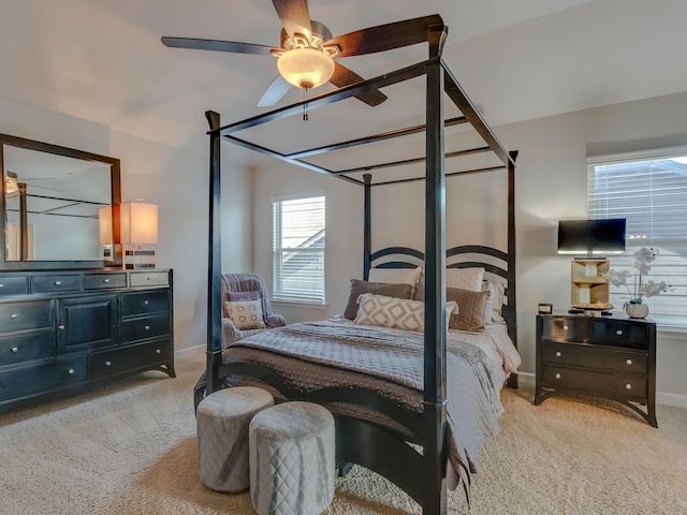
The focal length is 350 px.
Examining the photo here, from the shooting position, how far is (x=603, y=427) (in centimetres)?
252

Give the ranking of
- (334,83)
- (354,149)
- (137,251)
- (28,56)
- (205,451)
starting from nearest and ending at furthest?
(205,451)
(334,83)
(28,56)
(137,251)
(354,149)

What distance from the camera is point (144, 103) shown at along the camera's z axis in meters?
3.45

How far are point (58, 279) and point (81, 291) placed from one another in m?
0.19

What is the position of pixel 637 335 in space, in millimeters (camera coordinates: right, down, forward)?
(2211, 586, 2668)

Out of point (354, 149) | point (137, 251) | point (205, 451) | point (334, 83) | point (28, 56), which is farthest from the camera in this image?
point (354, 149)

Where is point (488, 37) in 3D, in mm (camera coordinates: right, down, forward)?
(1065, -1615, 2594)

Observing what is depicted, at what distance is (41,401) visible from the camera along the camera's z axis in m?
2.98

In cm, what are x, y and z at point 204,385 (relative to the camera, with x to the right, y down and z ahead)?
(-93, 86, 238)

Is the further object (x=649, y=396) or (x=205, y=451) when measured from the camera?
(x=649, y=396)

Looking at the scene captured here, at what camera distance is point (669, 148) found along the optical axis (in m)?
2.86

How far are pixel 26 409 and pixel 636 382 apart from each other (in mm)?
4748

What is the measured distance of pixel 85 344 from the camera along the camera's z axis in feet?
9.99

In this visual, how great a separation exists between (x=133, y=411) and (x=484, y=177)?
12.4 ft

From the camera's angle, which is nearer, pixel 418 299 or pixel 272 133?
pixel 418 299

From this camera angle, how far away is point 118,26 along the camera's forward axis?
256cm

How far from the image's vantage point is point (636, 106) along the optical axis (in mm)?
3000

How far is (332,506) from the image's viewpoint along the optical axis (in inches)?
68.3

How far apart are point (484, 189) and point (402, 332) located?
72.9 inches

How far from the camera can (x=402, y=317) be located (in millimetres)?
2779

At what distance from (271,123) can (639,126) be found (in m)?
3.53

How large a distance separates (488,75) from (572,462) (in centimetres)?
289

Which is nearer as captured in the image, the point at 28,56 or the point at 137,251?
the point at 28,56
